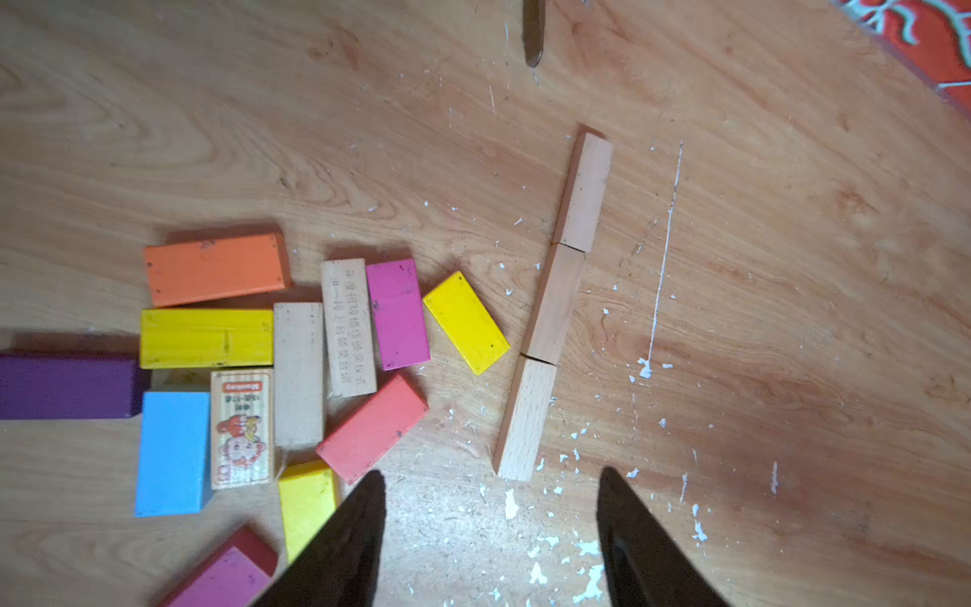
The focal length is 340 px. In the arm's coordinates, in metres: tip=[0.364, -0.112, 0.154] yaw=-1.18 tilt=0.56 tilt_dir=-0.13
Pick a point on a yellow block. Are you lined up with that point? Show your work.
Yellow block: pixel (466, 322)
Where the gripper would land: (431, 376)
Error right in the image ≈ 0.021 m
Error up in the image ≈ 0.035 m
Image right, in the arm's axes = (cos(yaw), sin(yaw)) = (cos(-1.18), sin(-1.18)) = (0.381, -0.925)
Image up, in the arm's axes = (-sin(yaw), cos(yaw)) = (0.925, 0.381)
Move = error right × image right + error up × image up = 0.021 × (0.381, -0.925) + 0.035 × (0.925, 0.381) = (0.040, -0.006) m
New position = tip + move = (0.364, -0.112) + (0.040, -0.006) = (0.404, -0.118) m
Distance to move = √(0.040² + (-0.006)²) = 0.040 m
Lined up (within 0.02 m)? 0.040 ≥ 0.02, so no
